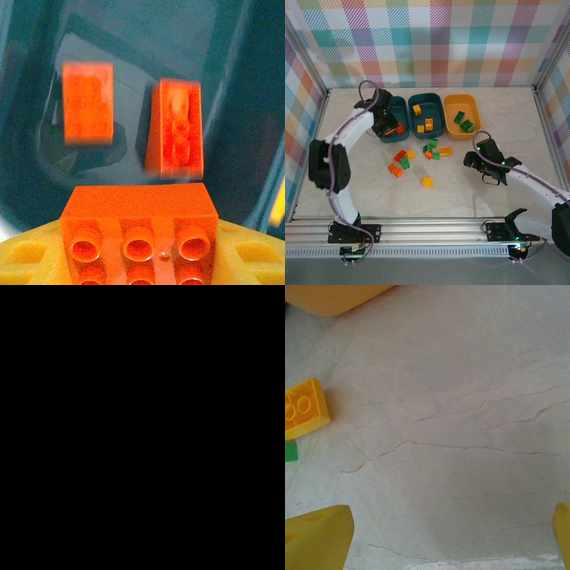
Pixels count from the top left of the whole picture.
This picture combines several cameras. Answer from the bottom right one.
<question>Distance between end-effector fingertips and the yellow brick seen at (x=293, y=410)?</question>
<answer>15.9 centimetres.</answer>
